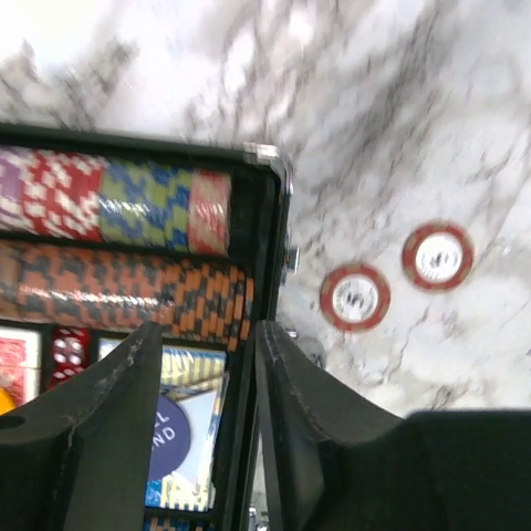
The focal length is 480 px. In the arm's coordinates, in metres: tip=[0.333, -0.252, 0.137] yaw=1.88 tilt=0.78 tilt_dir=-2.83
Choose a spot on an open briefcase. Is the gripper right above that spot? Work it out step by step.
Open briefcase: at (266, 221)
Spot straight below the gripper: (216, 297)
Offset right in the picture ~ 0.024 m
Offset up in the picture ~ 0.034 m
Picture right, in the arm's axes = (cos(yaw), sin(yaw)) = (cos(1.88), sin(1.88)) = (-0.304, 0.953)
Picture up, in the arm's axes = (-sin(yaw), cos(yaw)) = (-0.953, -0.304)
Move = offset right * picture right + offset up * picture up = 0.024 * (-0.304, 0.953) + 0.034 * (-0.953, -0.304) = (-0.040, 0.013) m
Goal = tip + move = (0.333, -0.252) + (-0.040, 0.013) = (0.293, -0.239) m
Distance to move = sqrt((-0.040)**2 + 0.013**2) = 0.042 m
Lined up (within 0.02 m)? 0.042 >= 0.02, so no
